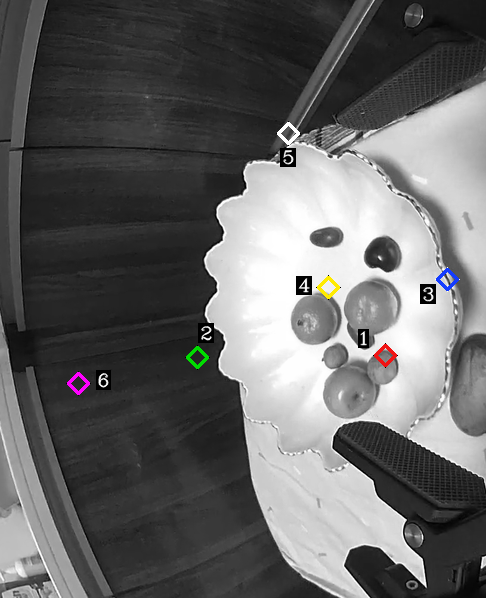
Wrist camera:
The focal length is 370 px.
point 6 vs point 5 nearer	Point 5
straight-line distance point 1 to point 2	460 mm
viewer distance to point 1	299 mm
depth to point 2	703 mm
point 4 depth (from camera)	356 mm
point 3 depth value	203 mm
